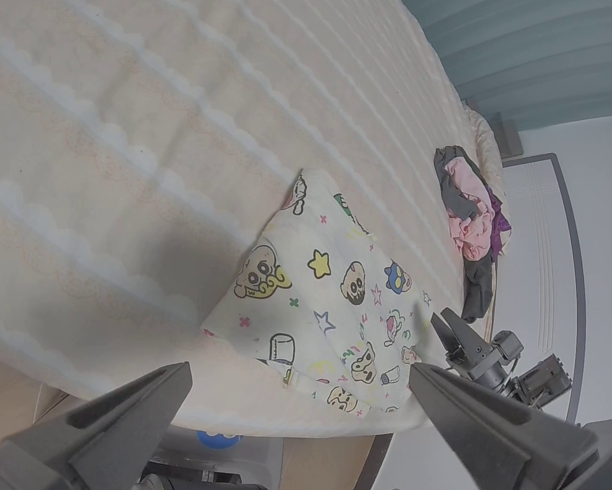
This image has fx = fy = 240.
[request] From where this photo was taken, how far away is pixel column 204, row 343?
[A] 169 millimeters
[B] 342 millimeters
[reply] [A] 169 millimeters
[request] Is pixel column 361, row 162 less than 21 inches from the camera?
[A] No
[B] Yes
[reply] [B] Yes
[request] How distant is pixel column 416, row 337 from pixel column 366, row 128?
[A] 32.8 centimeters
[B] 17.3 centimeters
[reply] [A] 32.8 centimeters
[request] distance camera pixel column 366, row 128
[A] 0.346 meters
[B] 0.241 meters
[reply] [A] 0.346 meters
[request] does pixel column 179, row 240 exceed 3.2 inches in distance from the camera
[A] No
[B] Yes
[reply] [B] Yes
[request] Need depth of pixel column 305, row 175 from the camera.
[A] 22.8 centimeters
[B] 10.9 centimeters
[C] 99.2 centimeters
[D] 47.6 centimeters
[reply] [A] 22.8 centimeters
